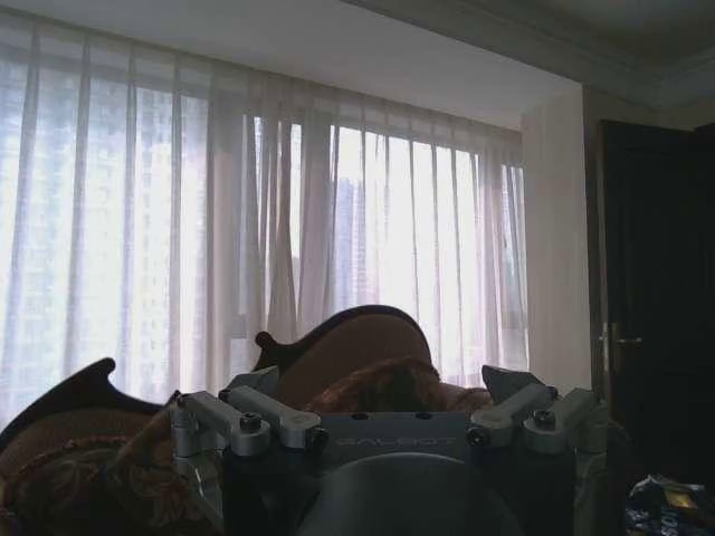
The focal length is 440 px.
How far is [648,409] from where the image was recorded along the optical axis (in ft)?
6.912

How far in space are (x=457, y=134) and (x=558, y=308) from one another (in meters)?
1.384

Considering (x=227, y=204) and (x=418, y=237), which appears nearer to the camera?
(x=227, y=204)

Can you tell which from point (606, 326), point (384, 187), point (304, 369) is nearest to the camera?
point (304, 369)

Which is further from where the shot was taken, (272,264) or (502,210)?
(502,210)

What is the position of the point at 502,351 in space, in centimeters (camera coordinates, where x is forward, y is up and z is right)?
(311.4, -55.9, 102.1)

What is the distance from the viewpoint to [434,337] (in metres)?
2.807

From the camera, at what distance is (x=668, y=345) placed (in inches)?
85.14

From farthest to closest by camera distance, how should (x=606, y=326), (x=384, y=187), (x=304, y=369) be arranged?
(x=384, y=187) > (x=606, y=326) > (x=304, y=369)

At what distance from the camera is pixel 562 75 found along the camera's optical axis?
217.0cm

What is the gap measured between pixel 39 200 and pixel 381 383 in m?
1.678

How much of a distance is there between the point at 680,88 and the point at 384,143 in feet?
5.624

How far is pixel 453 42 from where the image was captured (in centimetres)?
189.2

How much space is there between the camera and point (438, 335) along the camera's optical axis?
111.44 inches

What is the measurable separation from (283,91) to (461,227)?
1437 millimetres

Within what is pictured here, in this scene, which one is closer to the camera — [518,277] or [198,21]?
[198,21]

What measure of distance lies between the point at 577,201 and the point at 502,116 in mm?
793

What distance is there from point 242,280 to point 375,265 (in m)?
0.812

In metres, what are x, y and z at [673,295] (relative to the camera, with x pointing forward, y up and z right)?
(2.189, -0.115, 1.587)

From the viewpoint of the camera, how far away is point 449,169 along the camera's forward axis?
297.4cm

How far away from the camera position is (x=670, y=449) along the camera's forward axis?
84.07 inches

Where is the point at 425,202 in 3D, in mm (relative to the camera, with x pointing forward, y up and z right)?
(2868, 458, 433)

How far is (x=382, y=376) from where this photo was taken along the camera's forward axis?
5.471ft
